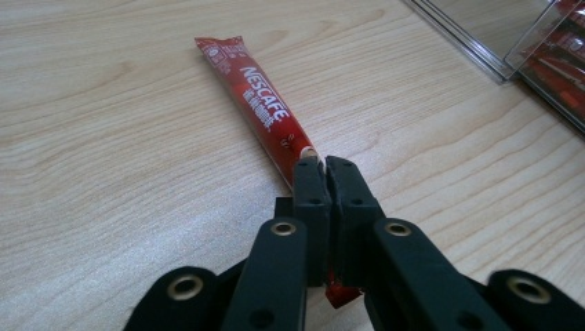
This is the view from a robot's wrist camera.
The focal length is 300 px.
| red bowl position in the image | Not in frame. |
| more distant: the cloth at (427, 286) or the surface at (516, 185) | No cloth in this image. |
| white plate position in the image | Not in frame. |
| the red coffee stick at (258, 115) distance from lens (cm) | 11.8 |
